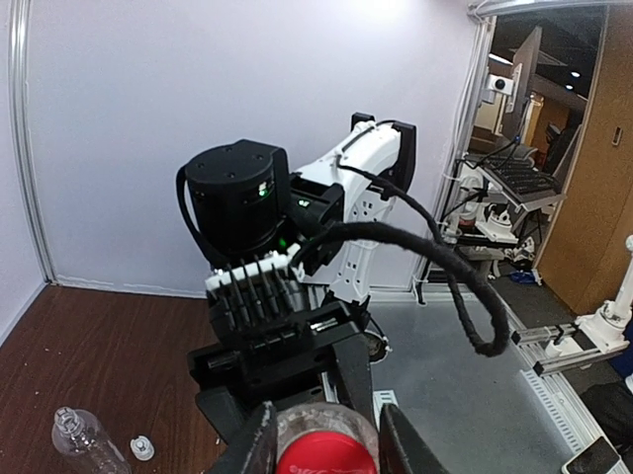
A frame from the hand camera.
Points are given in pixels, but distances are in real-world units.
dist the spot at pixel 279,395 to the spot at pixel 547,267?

314.9cm

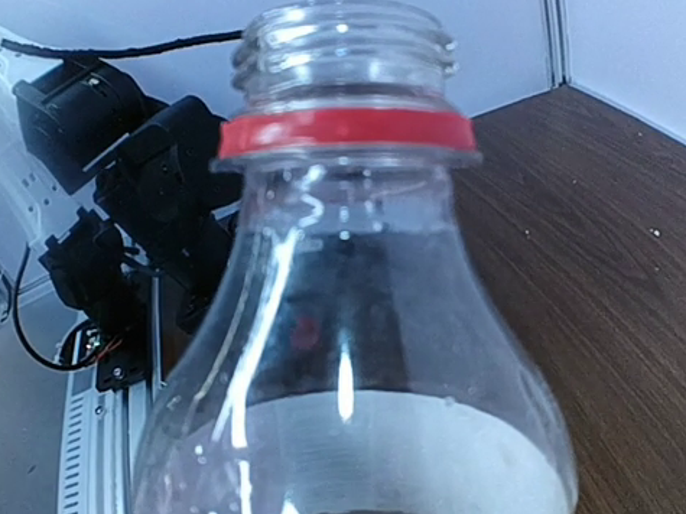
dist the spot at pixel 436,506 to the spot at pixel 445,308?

2.4cm

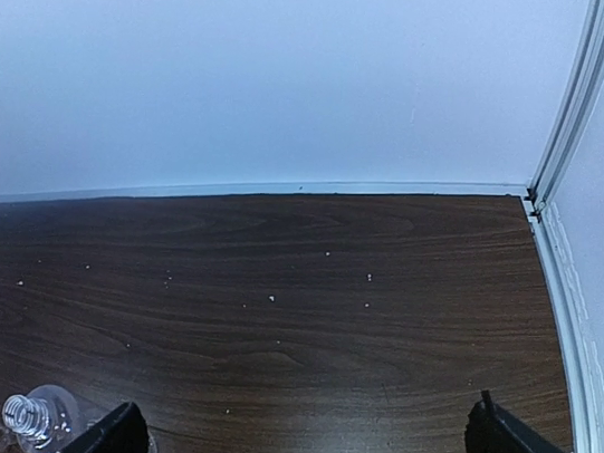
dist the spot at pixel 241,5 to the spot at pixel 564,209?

48.7cm

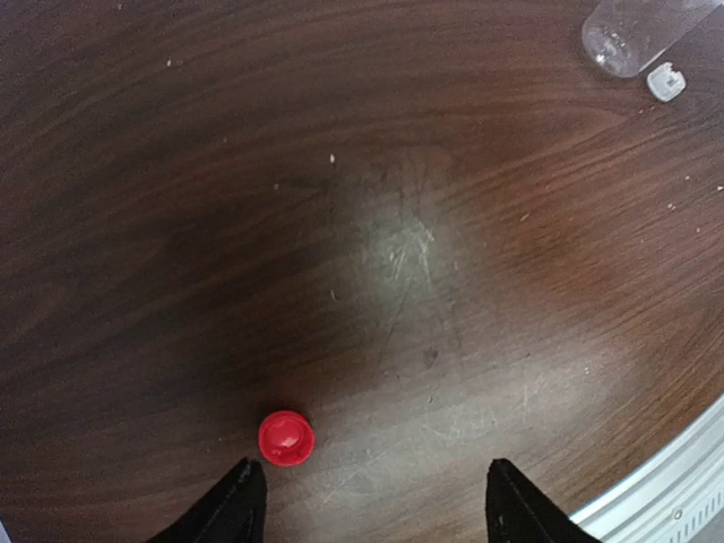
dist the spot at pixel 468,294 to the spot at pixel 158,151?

22.0cm

